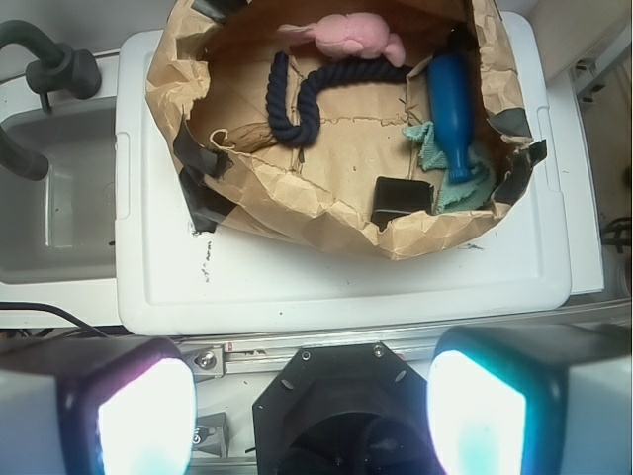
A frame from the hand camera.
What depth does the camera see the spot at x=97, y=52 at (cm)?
31.5 centimetres.
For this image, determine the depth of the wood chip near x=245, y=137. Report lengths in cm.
About 28.2 centimetres.
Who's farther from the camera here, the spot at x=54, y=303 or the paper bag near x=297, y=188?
the spot at x=54, y=303
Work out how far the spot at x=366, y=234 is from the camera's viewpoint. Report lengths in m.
Its depth is about 0.184 metres.
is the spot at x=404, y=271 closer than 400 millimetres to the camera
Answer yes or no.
Yes
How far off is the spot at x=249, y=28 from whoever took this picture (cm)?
The camera is 28.3 centimetres from the spot at x=249, y=28.
